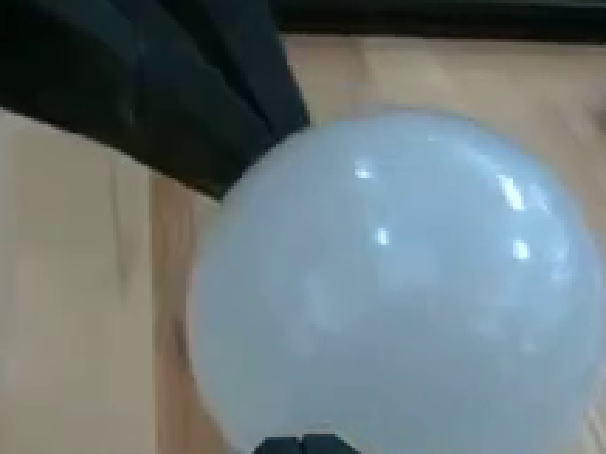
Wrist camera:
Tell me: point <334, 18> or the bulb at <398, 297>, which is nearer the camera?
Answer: The bulb at <398, 297> is nearer the lens.
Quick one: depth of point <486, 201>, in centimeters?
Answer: Approximately 13.1cm.
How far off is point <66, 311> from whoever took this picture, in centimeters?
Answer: Looks like 29.4cm.
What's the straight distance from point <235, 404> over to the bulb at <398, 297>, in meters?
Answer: The distance is about 0.029m.
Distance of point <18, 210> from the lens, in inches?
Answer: The camera is 12.9in from point <18, 210>.
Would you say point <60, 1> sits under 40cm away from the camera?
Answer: Yes
